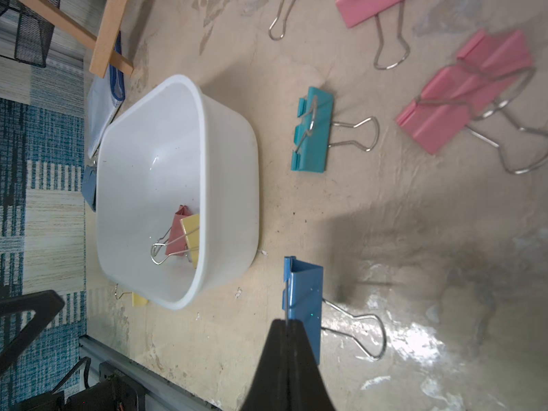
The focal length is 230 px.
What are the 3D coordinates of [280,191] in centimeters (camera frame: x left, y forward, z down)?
(-0.6, 19.2, -1.1)

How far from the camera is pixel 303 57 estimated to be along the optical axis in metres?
0.179

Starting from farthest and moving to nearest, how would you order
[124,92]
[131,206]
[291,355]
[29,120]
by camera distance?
[29,120] > [124,92] > [131,206] > [291,355]

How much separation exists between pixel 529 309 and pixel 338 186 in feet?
0.354

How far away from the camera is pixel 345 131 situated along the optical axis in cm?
15.5

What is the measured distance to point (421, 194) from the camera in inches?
4.92

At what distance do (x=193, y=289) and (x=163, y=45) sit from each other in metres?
0.346

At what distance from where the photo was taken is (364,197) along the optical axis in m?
0.146

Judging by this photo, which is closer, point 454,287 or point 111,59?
point 454,287

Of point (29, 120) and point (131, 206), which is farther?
point (29, 120)

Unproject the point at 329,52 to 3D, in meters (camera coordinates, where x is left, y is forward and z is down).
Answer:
(-0.040, 0.164, -0.104)

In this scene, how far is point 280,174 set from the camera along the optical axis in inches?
7.56

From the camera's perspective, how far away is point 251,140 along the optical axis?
7.71 inches

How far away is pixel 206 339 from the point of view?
261 millimetres

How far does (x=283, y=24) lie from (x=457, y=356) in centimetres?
24.3

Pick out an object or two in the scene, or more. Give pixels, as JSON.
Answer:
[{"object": "blue clip", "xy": [305, 295]}]

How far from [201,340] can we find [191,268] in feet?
0.262

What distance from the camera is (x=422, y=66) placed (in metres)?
0.125
